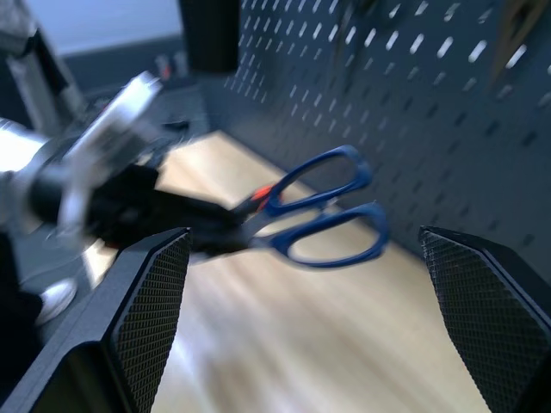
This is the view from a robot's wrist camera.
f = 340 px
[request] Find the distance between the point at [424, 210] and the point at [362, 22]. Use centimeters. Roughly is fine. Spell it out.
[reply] Seventeen centimetres.
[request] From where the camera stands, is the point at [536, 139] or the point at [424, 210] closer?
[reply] The point at [536, 139].
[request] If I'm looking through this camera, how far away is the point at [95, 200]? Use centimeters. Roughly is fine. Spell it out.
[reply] Nineteen centimetres.
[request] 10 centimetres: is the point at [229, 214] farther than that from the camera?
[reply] Yes.
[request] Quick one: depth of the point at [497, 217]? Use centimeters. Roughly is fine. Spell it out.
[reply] Twenty-six centimetres.
